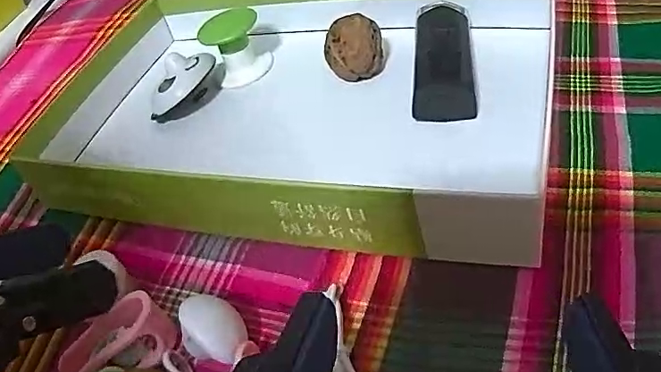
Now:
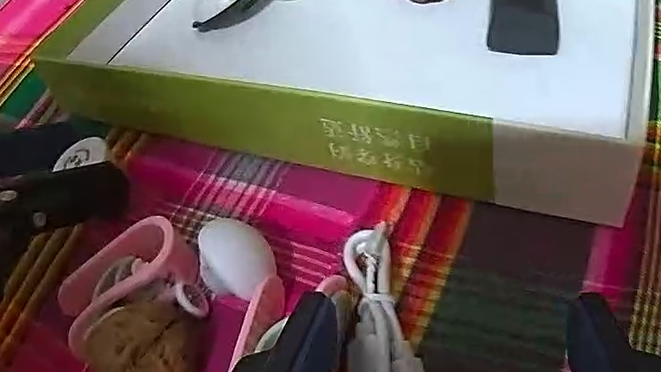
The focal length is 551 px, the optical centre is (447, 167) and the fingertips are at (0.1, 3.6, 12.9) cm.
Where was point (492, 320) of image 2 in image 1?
[434, 359]
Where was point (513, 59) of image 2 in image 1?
[437, 127]
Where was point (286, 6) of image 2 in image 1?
[233, 94]
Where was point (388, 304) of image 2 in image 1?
[343, 353]
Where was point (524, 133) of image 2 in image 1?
[443, 198]
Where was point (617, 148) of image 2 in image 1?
[526, 202]
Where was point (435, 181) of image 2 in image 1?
[374, 245]
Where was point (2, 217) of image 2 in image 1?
out of view
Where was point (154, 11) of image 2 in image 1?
[114, 105]
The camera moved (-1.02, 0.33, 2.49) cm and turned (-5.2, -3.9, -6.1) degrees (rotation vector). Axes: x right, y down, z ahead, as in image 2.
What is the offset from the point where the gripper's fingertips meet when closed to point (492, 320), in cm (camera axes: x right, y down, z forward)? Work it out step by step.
In image 1: (434, 359)
Lens distortion: too large to triangulate
Depth by eye ≈ 13.9 cm
Right of the camera ≈ 1.2 cm
Down from the camera ≈ 4.0 cm
Offset = (right, down, depth) − fingertips = (1.2, 4.0, 13.9) − (0.1, 3.6, 12.9) = (1.1, 0.4, 1.0) cm
Between the fingers? maybe
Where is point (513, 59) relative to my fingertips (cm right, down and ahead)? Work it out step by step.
In image 1: (437, 127)
Lens distortion: small
With the camera's turn undone = (437, 127) rotated by (5.2, 3.9, 6.1) degrees = (482, 77)
Disparity in x = 482 − 513 = -31 px
Pixels from centre = 482 − 447 = 35 px
Depth = (focal length × move right − pixels from centre × move ahead) ÷ disparity = (551 × (-1.02) − 35 × 2.49) ÷ (-31) = (-562.02 − 87.15) ÷ (-31) = -649.17 ÷ (-31) = 20.9 cm
Right of the camera = (x − centre x) × depth ÷ focal length = (513 − 447) × 20.9 ÷ 551 = 2.5 cm
Down from the camera = (y − centre y) × depth ÷ focal length = (59 − 167) × 20.9 ÷ 551 = -4.1 cm
Offset = (right, down, depth) − fingertips = (2.5, -4.1, 20.9) − (0.1, 3.6, 12.9) = (2.4, -7.7, 8.0) cm
Between the fingers? no
